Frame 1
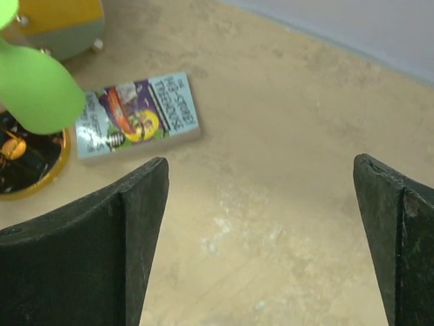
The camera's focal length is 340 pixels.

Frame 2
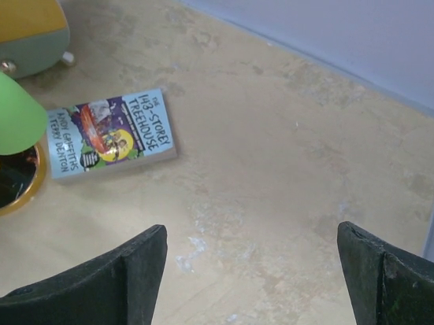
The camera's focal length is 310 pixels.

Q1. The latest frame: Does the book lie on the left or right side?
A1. Left.

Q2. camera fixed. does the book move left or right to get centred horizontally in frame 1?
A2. Right.

